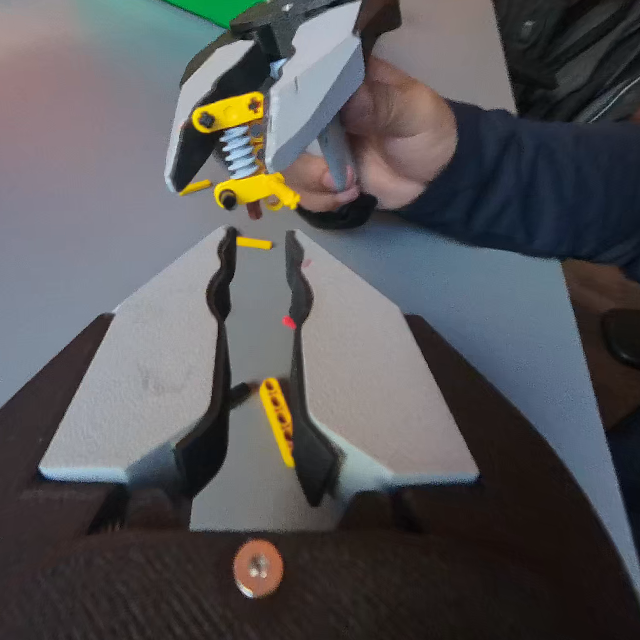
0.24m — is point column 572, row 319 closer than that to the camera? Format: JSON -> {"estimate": false}
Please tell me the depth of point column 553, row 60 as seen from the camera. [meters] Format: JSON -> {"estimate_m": 1.044}
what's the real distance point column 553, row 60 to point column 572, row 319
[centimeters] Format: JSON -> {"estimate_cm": 102.4}
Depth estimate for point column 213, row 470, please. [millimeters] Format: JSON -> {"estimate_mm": 78}
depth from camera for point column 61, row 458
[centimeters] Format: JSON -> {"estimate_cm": 6.3}
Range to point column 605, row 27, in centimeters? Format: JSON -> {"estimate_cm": 96.1}
